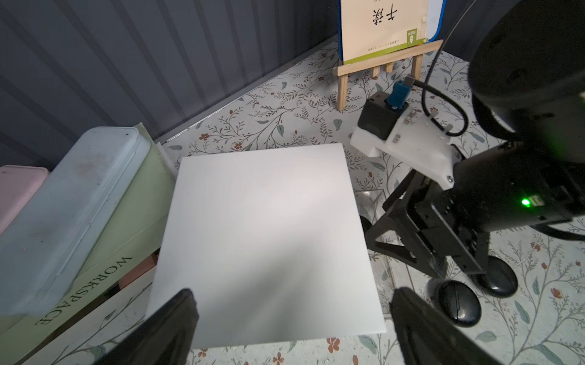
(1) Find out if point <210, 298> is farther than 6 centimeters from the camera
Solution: Yep
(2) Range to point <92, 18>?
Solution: Roughly 28.1 centimeters
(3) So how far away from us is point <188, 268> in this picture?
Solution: Roughly 15.7 centimeters
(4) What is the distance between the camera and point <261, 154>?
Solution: Roughly 20.6 centimeters
